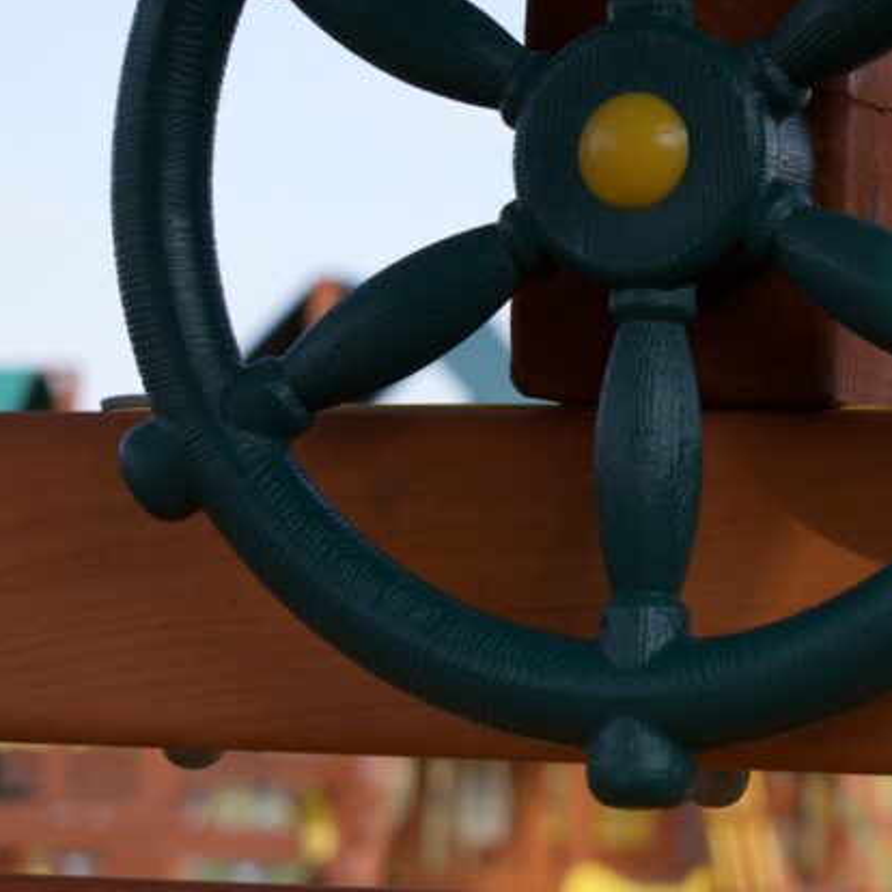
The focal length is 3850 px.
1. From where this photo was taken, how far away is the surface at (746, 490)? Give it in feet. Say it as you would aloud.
Five feet
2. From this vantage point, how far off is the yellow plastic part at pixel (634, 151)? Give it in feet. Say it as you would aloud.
Four feet
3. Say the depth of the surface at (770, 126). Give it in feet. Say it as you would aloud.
Four feet
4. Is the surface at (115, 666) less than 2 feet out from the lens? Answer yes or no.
No
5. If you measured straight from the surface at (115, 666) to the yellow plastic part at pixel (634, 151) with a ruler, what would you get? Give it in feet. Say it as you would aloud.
One foot
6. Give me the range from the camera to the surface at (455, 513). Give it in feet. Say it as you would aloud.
Five feet
